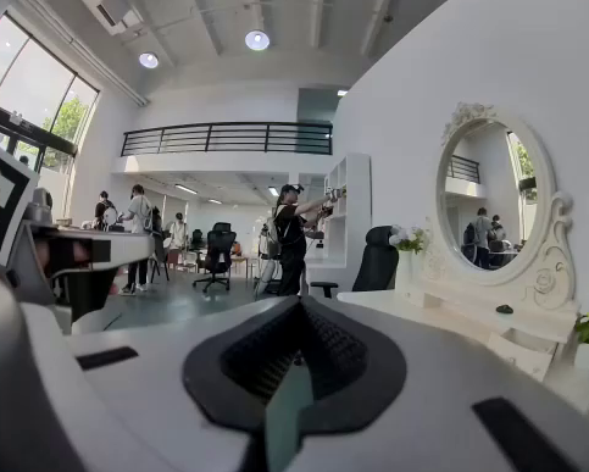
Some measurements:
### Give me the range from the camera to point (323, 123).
About 3935 millimetres

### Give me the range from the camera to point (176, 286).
About 2941 millimetres

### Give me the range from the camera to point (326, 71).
About 3599 millimetres

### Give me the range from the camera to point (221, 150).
About 3927 millimetres

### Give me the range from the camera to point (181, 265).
About 4027 millimetres

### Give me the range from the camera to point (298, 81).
About 3727 millimetres

